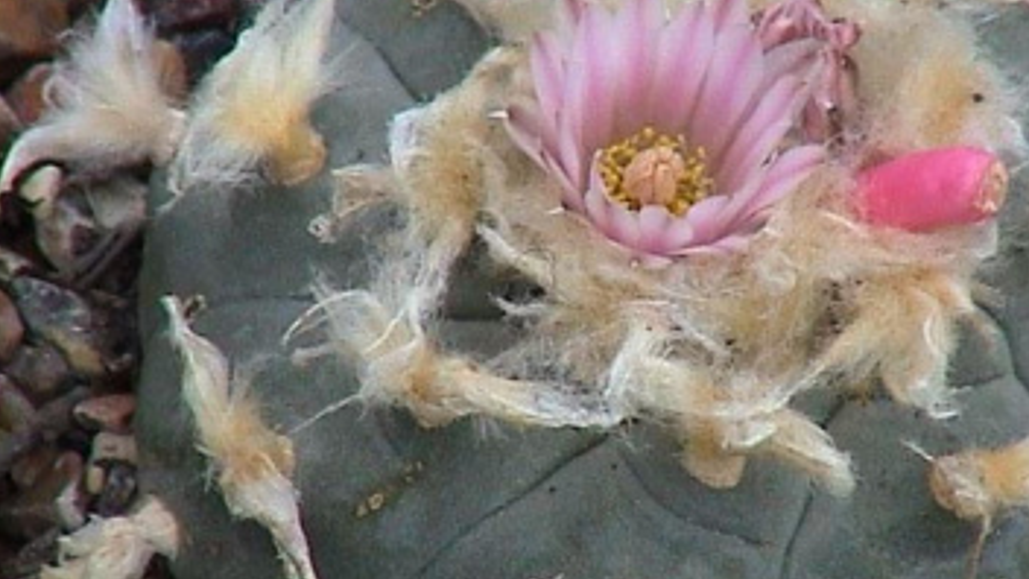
Prompt: Find out if the pink flower located at column 665, row 118 is farther than 100 mm from the camera
Yes or no?
Response: Yes.

Prompt: How far from the camera would you say the green-gray cactus body located at column 629, row 492 is? Measure in millimeters. Answer in a sentence.
Response: The camera is separated from the green-gray cactus body located at column 629, row 492 by 233 mm.

Prompt: how about point column 287, row 302, is it farther than 400 mm from the camera
Yes or no?
Response: No.

Prompt: So is point column 507, row 551 further from the camera than 160 mm, would you say? Yes or no?
Response: Yes.

